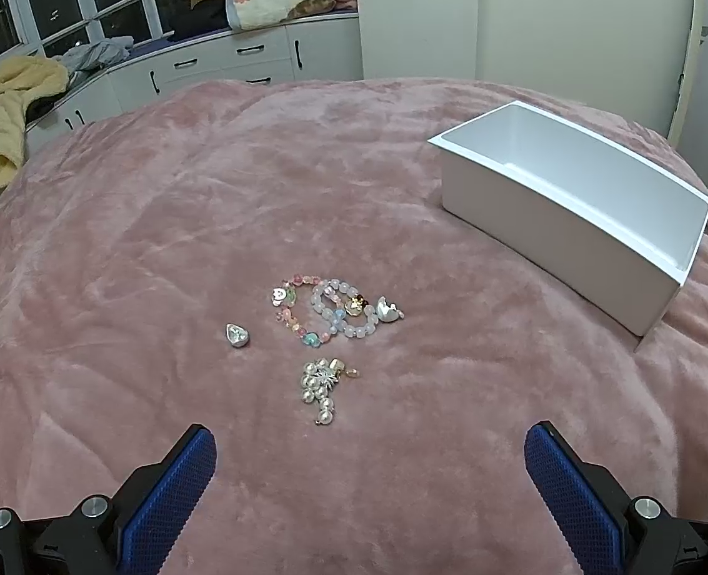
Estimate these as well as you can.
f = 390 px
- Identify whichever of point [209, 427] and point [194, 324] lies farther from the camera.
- Point [194, 324].
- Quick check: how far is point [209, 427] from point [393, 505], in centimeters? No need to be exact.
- Approx. 16 cm.
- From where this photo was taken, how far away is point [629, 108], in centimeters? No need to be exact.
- Approx. 111 cm.
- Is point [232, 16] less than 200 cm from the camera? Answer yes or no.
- Yes.
